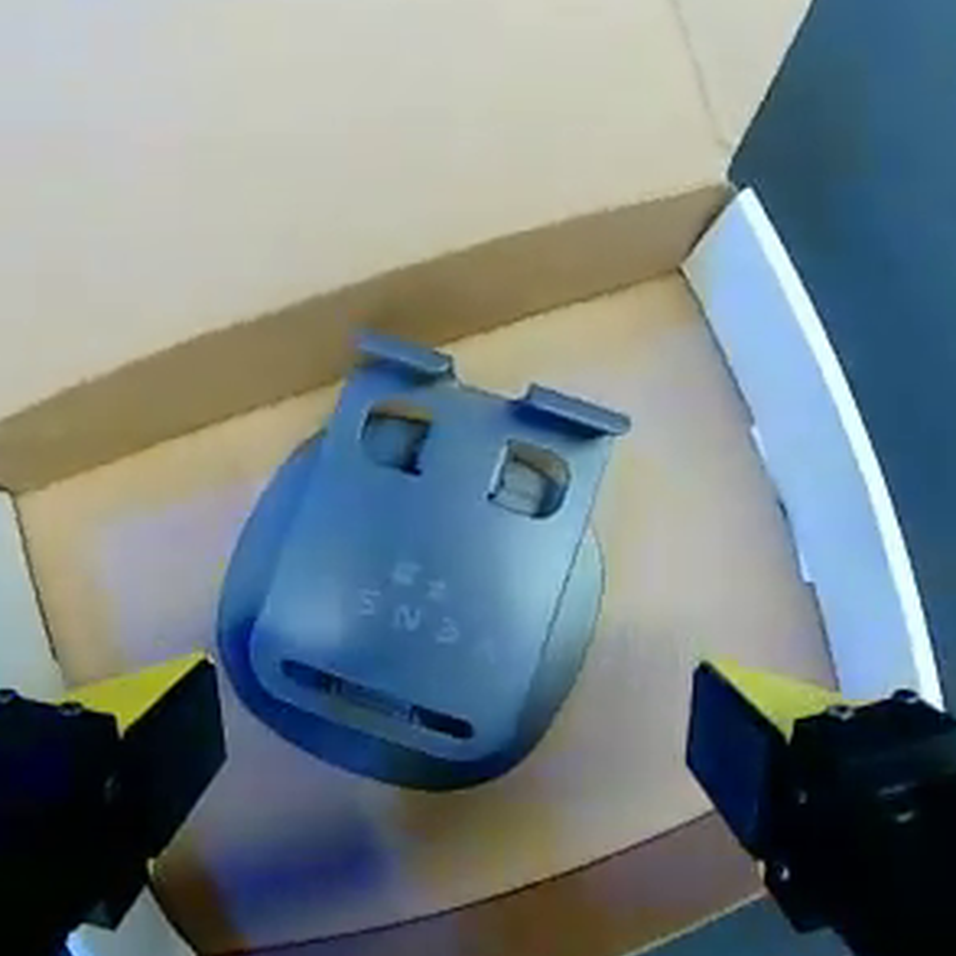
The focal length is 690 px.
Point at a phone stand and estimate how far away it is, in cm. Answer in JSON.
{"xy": [414, 583], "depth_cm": 13.0}
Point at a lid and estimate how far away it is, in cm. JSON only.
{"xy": [225, 17], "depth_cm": 10.4}
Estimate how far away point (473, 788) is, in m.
0.143
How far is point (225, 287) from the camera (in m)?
0.118
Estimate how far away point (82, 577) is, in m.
0.148
